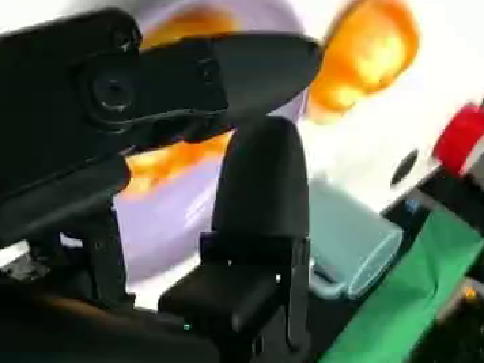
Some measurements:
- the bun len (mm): 102
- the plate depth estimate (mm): 353
